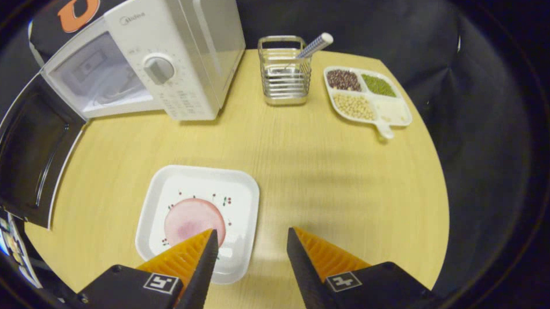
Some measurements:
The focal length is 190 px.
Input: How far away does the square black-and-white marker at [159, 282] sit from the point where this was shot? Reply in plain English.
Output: The square black-and-white marker at [159, 282] has a depth from the camera of 5.3 cm.
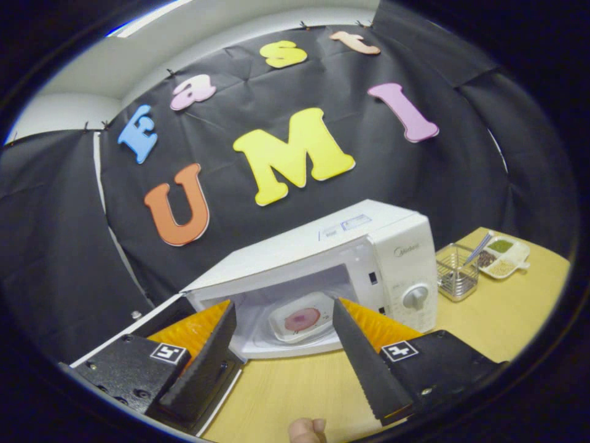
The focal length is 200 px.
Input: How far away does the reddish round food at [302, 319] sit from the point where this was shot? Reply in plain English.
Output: The reddish round food at [302, 319] has a depth from the camera of 40.7 cm.
